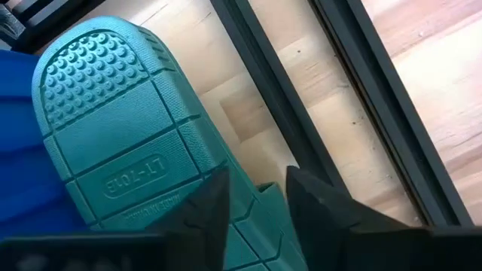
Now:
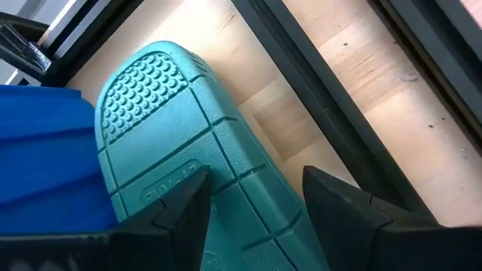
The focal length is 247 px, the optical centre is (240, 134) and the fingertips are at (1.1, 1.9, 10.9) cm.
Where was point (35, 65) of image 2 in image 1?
[6, 28]
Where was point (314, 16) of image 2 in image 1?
[276, 24]
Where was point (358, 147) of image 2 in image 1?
[301, 135]
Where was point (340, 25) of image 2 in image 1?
[296, 35]
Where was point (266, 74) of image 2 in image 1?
[233, 68]
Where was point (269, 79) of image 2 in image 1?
[235, 72]
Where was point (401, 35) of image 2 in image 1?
[339, 52]
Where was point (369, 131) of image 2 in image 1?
[309, 123]
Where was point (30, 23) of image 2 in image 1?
out of view
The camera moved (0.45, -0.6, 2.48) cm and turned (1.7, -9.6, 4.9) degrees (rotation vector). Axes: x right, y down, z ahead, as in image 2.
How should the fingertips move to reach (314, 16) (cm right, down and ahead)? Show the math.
Same point in image 1: (276, 24)
Lens distortion: small
Without the rotation = (276, 24) rotated by (-1.7, 9.6, -4.9) degrees = (309, 24)
Shift in y = 24 - 16 = 8 px, too small to triangulate
Depth by eye: about 12.8 cm
Right of the camera = (x - centre x) * depth / focal length = (314 - 240) * 12.8 / 247 = 3.8 cm
Down from the camera = (y - centre y) * depth / focal length = (16 - 134) * 12.8 / 247 = -6.1 cm
From the fingertips = (right, down, depth) - fingertips = (3.8, -6.1, 12.8) - (1.1, 1.9, 10.9) = (2.7, -8.0, 1.9) cm
Is that point where the fingertips would close? no
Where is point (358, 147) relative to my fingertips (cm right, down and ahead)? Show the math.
Same point in image 1: (301, 135)
Lens distortion: small
Without the rotation = (301, 135) rotated by (-1.7, 9.6, -4.9) degrees = (347, 135)
Shift in y = 135 - 147 = -12 px
Pixels from centre = 135 - 134 = 1 px
Depth = (focal length * move down - pixels from centre * move ahead) / shift = (247 * (-0.6) - 1 * 2.48) / (-12) = (-148.2 - 2.48) / (-12) = -150.68 / (-12) = 12.6 cm
Right of the camera = (x - centre x) * depth / focal length = (358 - 240) * 12.6 / 247 = 6.0 cm
Down from the camera = (y - centre y) * depth / focal length = (147 - 134) * 12.6 / 247 = 0.7 cm
From the fingertips = (right, down, depth) - fingertips = (6.0, 0.7, 12.6) - (1.1, 1.9, 10.9) = (4.9, -1.2, 1.7) cm
Is that point where the fingertips would close? no
